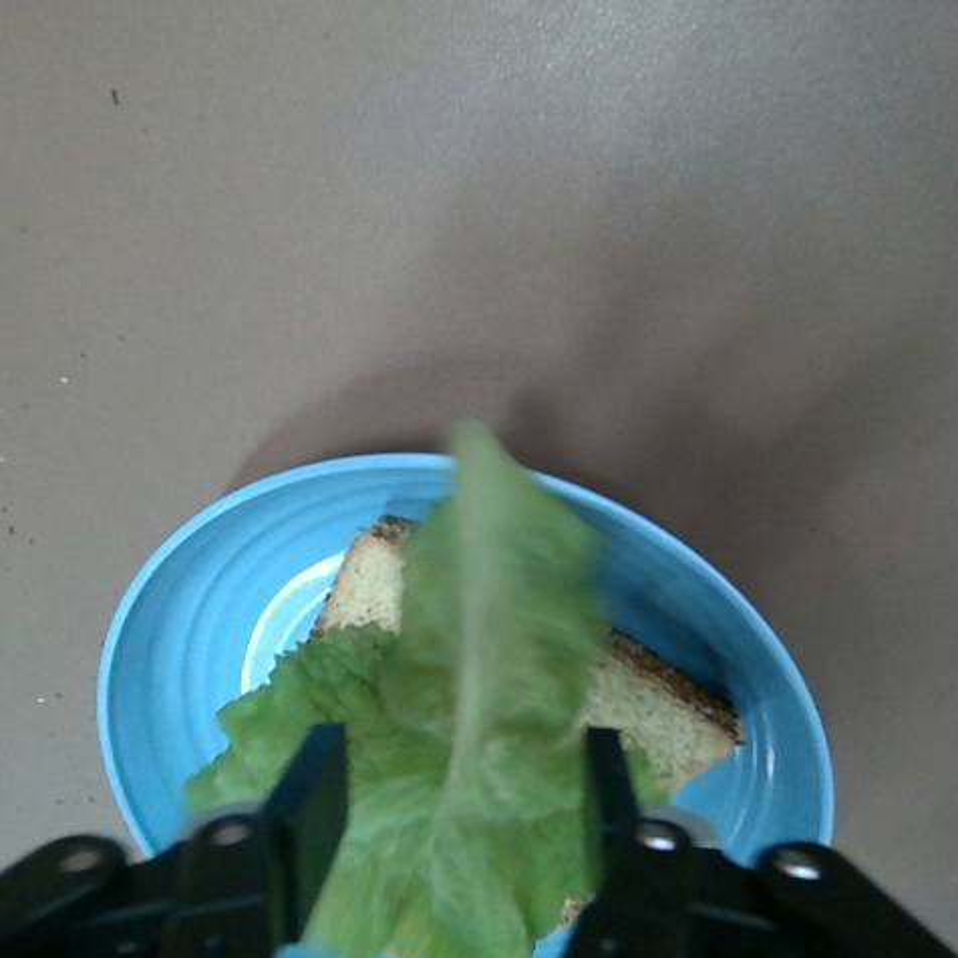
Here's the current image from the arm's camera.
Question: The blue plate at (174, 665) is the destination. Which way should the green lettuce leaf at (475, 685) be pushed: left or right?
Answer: left

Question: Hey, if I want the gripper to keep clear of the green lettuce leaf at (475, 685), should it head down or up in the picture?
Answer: down

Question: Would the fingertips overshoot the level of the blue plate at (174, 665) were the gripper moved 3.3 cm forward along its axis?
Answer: nope

